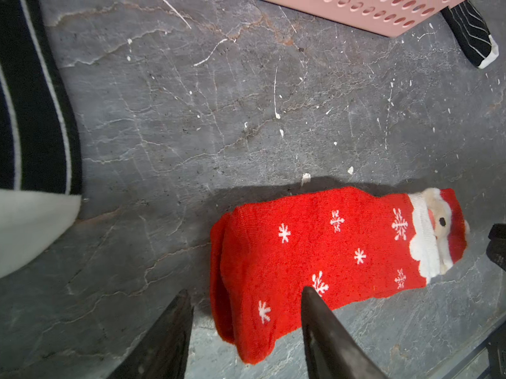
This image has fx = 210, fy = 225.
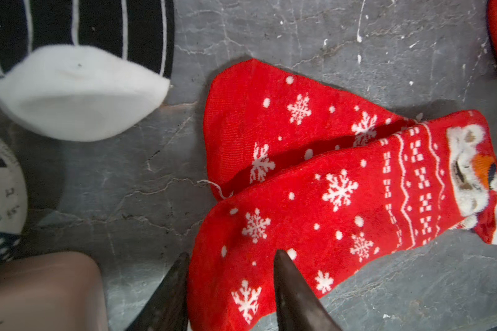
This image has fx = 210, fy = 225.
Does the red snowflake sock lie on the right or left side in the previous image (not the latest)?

Right.

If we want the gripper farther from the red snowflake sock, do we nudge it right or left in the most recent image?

Left.

